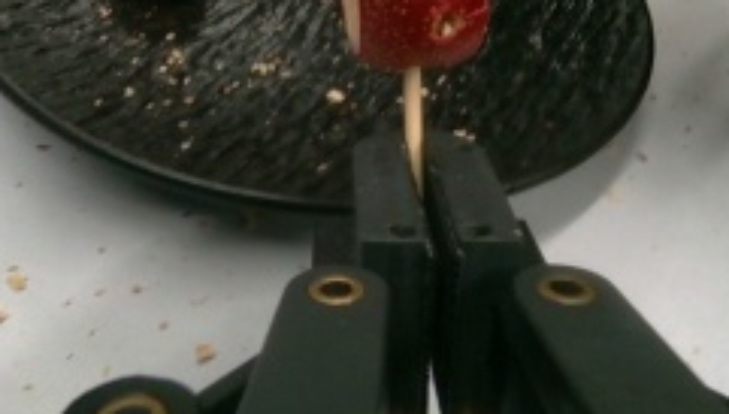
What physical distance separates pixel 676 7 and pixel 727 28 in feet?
0.07

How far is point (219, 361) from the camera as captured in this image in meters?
0.14

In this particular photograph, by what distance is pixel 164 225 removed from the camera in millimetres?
153

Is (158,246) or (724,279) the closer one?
(158,246)

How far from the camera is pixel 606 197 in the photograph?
0.18 m

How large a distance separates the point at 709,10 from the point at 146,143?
0.22 m

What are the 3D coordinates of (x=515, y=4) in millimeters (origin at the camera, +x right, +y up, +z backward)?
(50, 67, -213)

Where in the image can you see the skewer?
(409,110)

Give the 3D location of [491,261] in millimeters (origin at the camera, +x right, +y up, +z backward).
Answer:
(14, -6, -74)

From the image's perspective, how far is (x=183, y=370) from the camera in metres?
0.13

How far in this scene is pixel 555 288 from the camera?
7.1cm

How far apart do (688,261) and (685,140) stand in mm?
48

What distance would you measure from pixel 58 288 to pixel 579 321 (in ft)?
0.37

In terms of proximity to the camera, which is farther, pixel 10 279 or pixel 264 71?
pixel 264 71

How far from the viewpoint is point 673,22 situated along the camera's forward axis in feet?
0.80

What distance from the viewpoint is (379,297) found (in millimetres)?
69

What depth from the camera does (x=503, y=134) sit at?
0.545 feet

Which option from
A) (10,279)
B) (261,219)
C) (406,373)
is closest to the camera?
(406,373)
